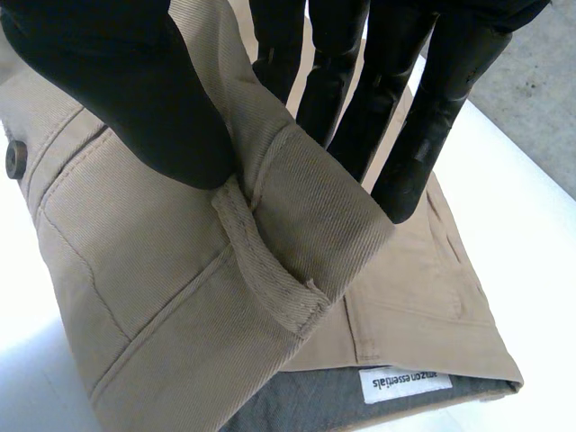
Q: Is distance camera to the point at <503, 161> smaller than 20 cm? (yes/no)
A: No.
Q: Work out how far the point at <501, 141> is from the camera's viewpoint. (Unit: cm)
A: 57.9 cm.
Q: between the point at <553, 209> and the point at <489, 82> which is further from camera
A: The point at <489, 82>.
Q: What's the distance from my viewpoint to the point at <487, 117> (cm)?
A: 61.3 cm.
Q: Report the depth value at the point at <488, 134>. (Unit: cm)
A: 57.3 cm.
